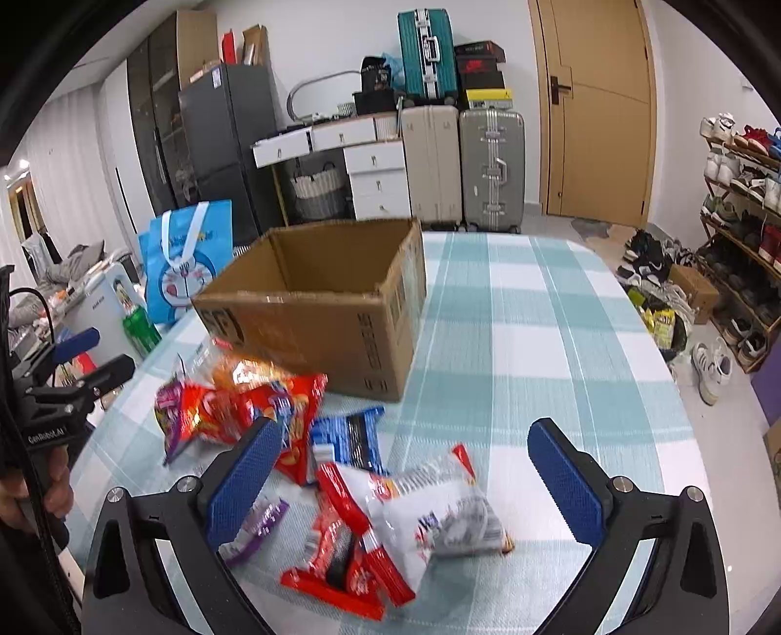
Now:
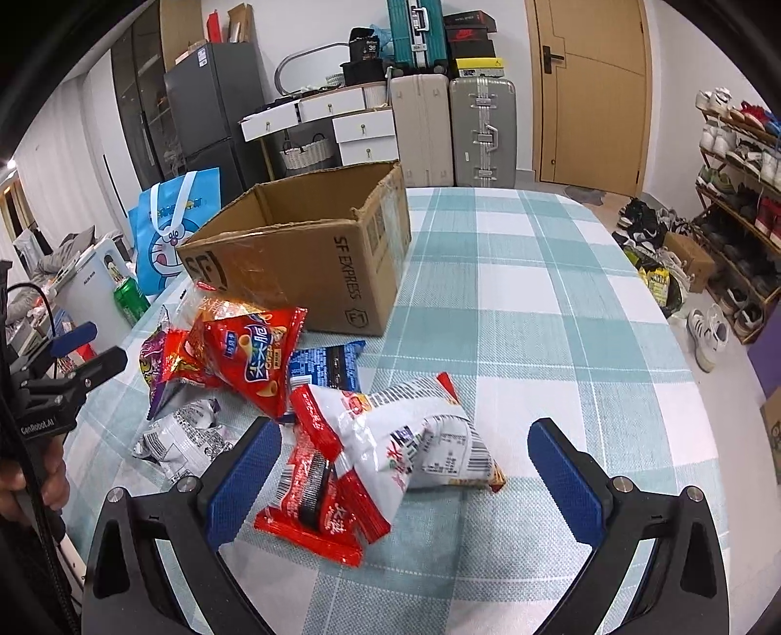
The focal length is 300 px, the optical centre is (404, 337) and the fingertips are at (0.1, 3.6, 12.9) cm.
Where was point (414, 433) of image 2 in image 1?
[439, 519]
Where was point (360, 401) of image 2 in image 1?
[388, 487]
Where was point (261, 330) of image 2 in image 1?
[285, 402]
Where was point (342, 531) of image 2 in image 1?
[367, 592]
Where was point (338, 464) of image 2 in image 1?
[366, 540]
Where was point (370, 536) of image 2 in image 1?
[396, 600]
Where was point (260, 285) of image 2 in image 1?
[279, 346]
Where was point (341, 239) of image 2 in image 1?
[364, 316]
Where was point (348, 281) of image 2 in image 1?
[369, 353]
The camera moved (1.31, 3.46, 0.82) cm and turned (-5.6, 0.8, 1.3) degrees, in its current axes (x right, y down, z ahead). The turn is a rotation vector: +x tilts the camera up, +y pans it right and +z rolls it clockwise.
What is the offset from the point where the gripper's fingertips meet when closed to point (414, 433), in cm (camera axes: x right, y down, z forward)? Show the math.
In image 1: (439, 519)
Lens distortion: too large to triangulate
Estimated depth ~ 13.1 cm
Right of the camera = (x - centre x) * depth / focal length = (414 - 404) * 13.1 / 300 = 0.4 cm
Down from the camera = (y - centre y) * depth / focal length = (433 - 337) * 13.1 / 300 = 4.2 cm
From the fingertips = (right, down, depth) - fingertips = (0.4, 4.2, 13.1) - (0.1, 3.6, 12.9) = (0.3, 0.6, 0.2) cm
If I closed now, would that point be between the fingertips? yes
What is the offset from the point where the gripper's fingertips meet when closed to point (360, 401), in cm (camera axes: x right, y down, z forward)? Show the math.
In image 1: (388, 487)
Lens distortion: too large to triangulate
Estimated depth ~ 14.7 cm
Right of the camera = (x - centre x) * depth / focal length = (360 - 404) * 14.7 / 300 = -2.2 cm
Down from the camera = (y - centre y) * depth / focal length = (401 - 337) * 14.7 / 300 = 3.1 cm
From the fingertips = (right, down, depth) - fingertips = (-2.2, 3.1, 14.7) - (0.1, 3.6, 12.9) = (-2.3, -0.5, 1.8) cm
If I closed now, would that point be between the fingertips? no
